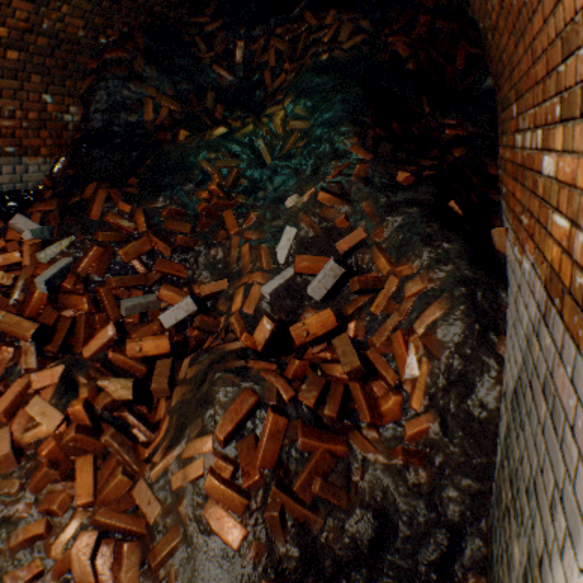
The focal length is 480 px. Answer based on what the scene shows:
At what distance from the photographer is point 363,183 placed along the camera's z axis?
144 inches

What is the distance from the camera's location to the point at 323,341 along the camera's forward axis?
3519mm

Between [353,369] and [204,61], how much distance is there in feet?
14.8

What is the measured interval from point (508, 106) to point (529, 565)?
2.87 metres

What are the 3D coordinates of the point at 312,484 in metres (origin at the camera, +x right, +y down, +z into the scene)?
(0.10, 1.03, 2.78)

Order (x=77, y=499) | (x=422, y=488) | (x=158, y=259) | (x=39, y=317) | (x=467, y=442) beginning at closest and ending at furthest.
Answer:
1. (x=467, y=442)
2. (x=422, y=488)
3. (x=77, y=499)
4. (x=39, y=317)
5. (x=158, y=259)

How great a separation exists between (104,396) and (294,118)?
318 centimetres

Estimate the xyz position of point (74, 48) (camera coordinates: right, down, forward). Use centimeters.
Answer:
(-234, -262, 480)

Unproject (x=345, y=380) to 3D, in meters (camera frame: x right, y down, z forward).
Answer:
(0.33, 0.53, 3.12)

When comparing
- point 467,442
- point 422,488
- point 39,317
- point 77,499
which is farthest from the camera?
point 39,317

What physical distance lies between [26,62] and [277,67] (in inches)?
106

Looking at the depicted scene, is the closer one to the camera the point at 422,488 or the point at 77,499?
the point at 422,488

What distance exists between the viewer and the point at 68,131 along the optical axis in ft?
17.0

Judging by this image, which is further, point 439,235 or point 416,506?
point 439,235

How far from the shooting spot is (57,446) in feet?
10.1

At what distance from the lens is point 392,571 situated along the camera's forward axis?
103 inches

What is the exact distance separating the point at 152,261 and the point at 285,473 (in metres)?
2.12

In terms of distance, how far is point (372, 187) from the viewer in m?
3.63

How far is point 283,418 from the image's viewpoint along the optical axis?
279 cm

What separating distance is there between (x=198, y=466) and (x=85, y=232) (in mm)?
2220

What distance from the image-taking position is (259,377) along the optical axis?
9.64 feet

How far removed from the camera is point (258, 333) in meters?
3.47

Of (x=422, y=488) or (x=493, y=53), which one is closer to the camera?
(x=422, y=488)
